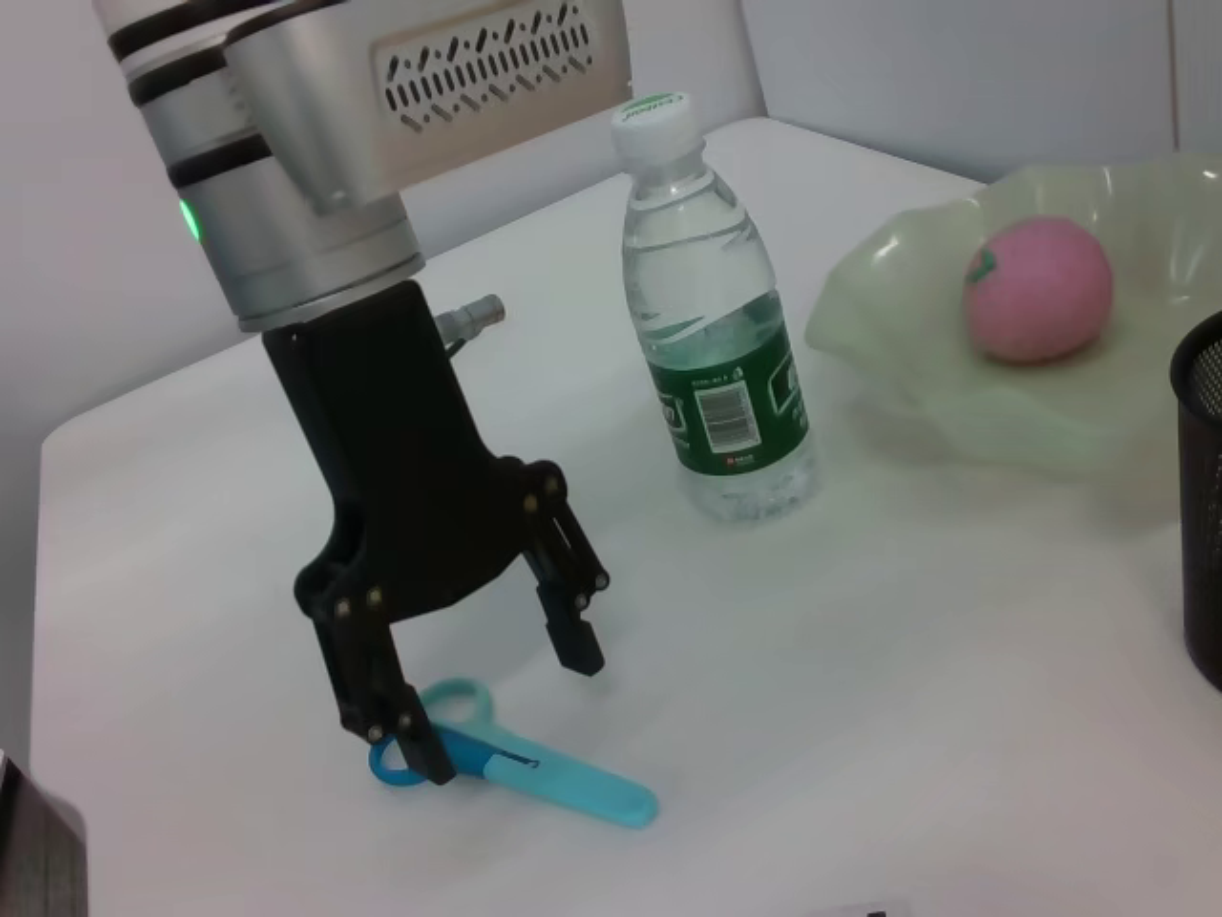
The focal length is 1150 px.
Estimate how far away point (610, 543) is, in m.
0.521
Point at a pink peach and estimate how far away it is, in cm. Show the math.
Position in the image: (1035, 287)
Opposite edges: (1038, 218), (1038, 363)
Apparent size = 363 - 218 = 145 px
Real size ≈ 6.5 cm
Depth = focal length * real size / apparent size = 1150 * 6.5 / 145 = 51.6 cm
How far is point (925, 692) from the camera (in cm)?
39.7
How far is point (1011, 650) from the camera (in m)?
0.401
